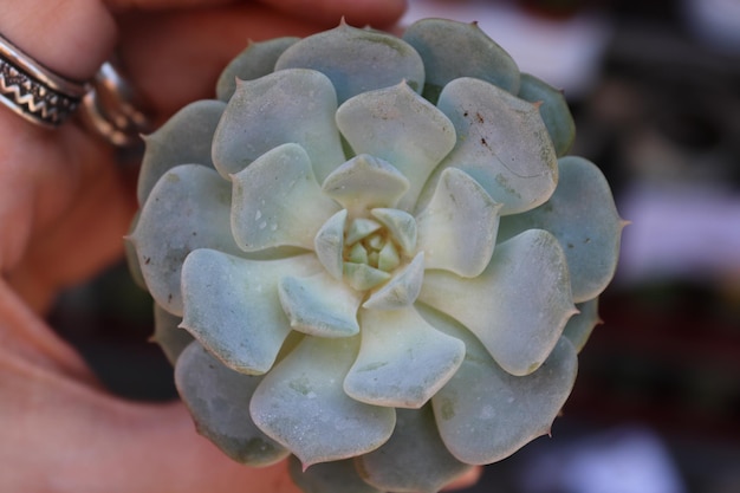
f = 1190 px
**Question:** Set the gripper width for the pale green leaf near <511, 300>: how wide is it?
**Answer:** About 2.4 cm

**Question:** Set the gripper width for the silver ring near <115, 109>: how wide is it?
**Answer:** About 1.7 cm

**Question:** Set the gripper width for the fleshy leaf near <499, 401>: how wide is it?
**Answer:** About 2.5 cm

